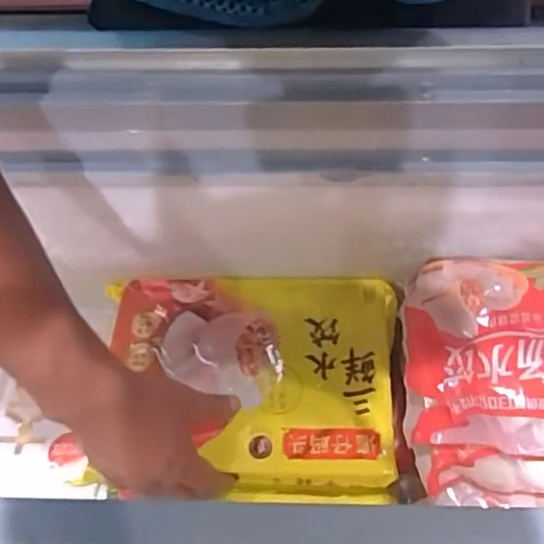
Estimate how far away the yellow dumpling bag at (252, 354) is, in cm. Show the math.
Edge pixels: (108, 345), (393, 345)
True span ~ 27.4 cm
Apparent span = 393 - 108 = 285 px
Focal length ~ 630 px
Depth = focal length * true span / apparent span = 630 * 27.4 / 285 = 60.6 cm
